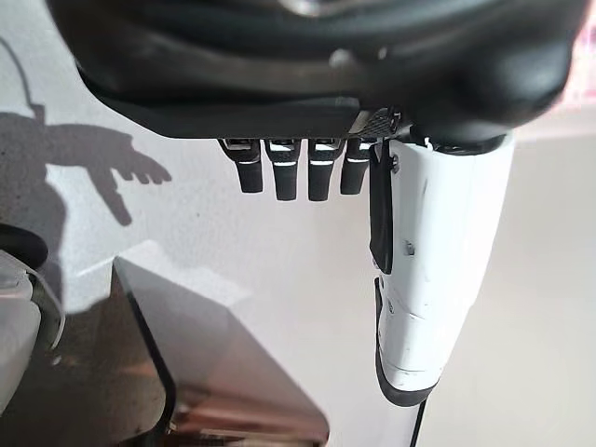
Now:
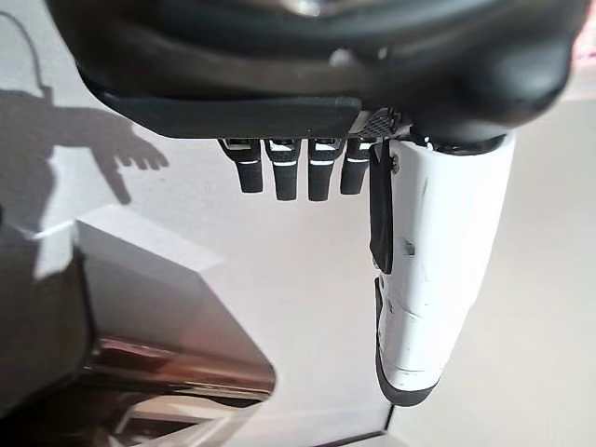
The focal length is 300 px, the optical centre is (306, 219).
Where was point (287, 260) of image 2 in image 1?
[309, 292]
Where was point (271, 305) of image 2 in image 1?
[294, 340]
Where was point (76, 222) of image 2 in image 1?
[117, 258]
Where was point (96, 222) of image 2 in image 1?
[135, 258]
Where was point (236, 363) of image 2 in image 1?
[291, 411]
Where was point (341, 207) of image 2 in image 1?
[360, 237]
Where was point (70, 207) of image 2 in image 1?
[111, 243]
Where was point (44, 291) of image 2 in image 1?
[80, 331]
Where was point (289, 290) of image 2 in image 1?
[311, 323]
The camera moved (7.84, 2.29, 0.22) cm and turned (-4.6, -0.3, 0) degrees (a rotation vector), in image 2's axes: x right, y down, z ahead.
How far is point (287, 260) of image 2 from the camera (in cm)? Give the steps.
Same point in image 1: (309, 292)
Lens distortion: small
Corrected for the turn = (309, 292) rotated by (4.6, 0.3, 0) degrees = (311, 267)
Parallax in x = 311 - 287 = 24 px
Pixels from centre = 311 - 306 = 5 px
Depth = (focal length * move right - pixels from centre * move ahead) / parallax = (300 * 7.84 - 5 * 0.22) / 24 = (2352 - 1.1) / 24 = 2350.9 / 24 = 98.0 cm
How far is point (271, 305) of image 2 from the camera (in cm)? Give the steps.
Same point in image 1: (294, 340)
Lens distortion: small
Corrected for the turn = (294, 340) rotated by (4.6, 0.3, 0) degrees = (296, 313)
Parallax in x = 296 - 271 = 25 px
Pixels from centre = 296 - 306 = -10 px
Depth = (focal length * move right - pixels from centre * move ahead) / parallax = (300 * 7.84 - (-10) * 0.22) / 25 = (2352 - (-2.2)) / 25 = 2354.2 / 25 = 94.2 cm
